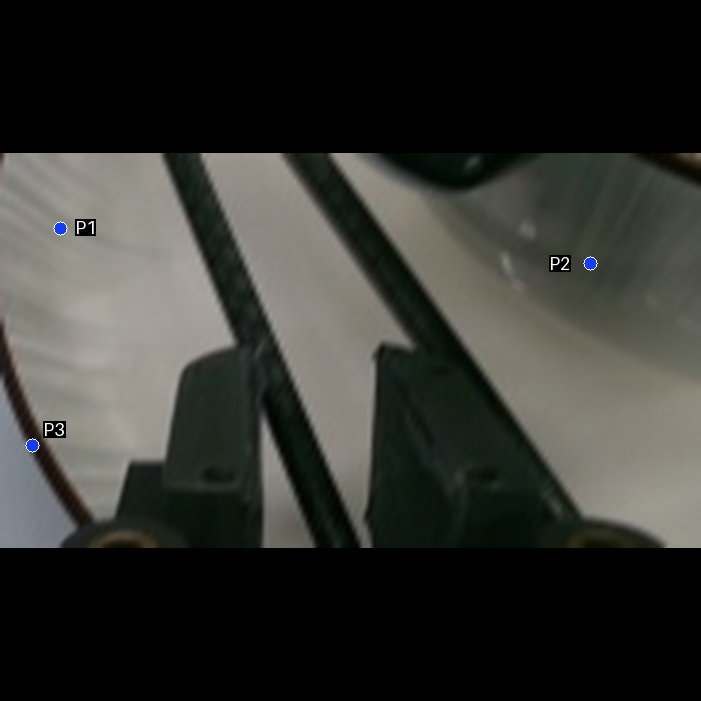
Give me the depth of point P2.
around 9.6 cm
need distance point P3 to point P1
around 4.5 cm
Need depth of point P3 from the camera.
around 10.6 cm
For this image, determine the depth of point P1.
around 13.5 cm
